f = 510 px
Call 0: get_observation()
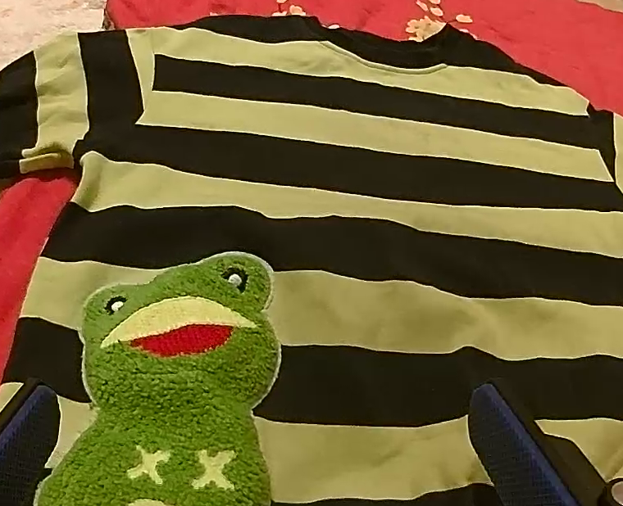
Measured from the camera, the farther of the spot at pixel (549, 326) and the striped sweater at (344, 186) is the striped sweater at (344, 186).
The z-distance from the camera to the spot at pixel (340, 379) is 25.9 cm.
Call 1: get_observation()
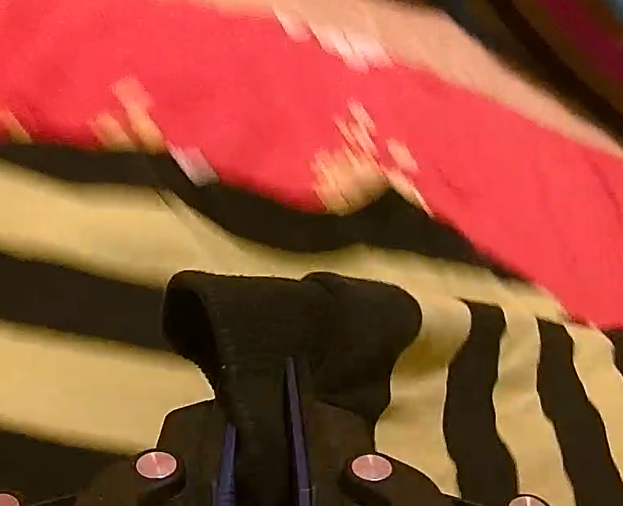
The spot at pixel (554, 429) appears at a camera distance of 22.4 cm.
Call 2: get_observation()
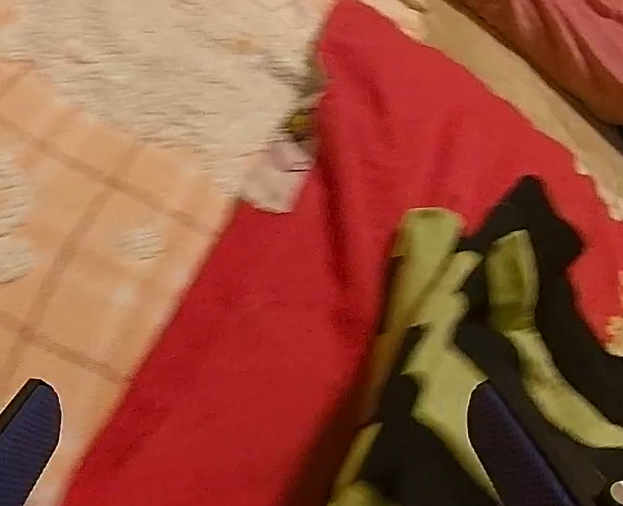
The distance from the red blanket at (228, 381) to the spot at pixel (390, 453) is 7.0 cm.
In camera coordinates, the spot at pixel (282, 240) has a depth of 22.8 cm.
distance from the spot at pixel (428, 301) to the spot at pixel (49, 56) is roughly 22.1 cm
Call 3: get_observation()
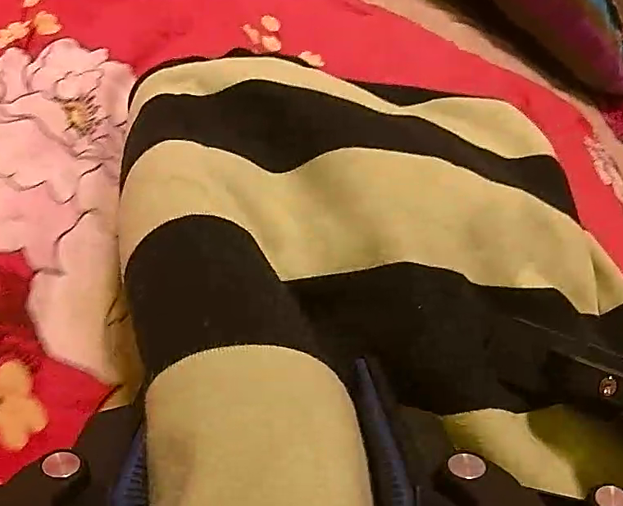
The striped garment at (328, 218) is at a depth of 14.4 cm.
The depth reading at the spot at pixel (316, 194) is 14.8 cm.
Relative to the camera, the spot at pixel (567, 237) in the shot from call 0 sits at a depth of 32.5 cm.
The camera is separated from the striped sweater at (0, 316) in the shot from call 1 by 16.3 cm.
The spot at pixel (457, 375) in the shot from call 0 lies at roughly 26.4 cm from the camera.
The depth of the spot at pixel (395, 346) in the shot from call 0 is 27.1 cm.
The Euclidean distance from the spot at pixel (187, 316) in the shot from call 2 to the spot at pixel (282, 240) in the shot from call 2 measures 6.0 cm.
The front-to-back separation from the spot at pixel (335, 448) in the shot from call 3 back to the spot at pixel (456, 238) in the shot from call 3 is 6.4 cm.
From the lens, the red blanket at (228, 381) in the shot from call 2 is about 18.1 cm away.
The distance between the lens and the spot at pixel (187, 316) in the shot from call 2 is 18.9 cm.
